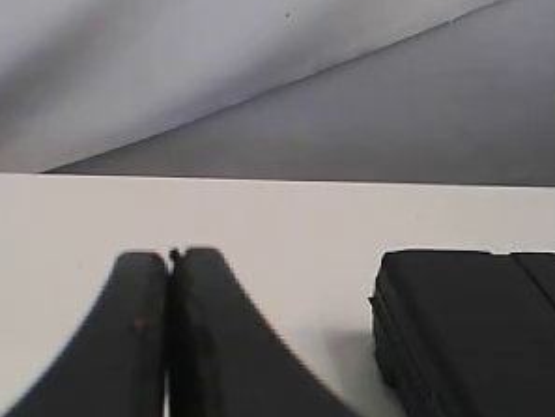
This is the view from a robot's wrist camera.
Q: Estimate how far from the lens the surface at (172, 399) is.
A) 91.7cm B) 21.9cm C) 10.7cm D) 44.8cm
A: C
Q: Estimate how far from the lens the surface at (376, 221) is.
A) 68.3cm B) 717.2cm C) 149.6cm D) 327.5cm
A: A
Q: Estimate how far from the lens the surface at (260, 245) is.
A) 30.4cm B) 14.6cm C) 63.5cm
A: C
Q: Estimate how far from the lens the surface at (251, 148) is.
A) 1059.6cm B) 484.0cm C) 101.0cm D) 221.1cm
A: C
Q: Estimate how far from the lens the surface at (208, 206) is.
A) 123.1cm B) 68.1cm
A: B
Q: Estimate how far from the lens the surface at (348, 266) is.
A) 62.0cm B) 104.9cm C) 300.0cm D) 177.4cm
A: A
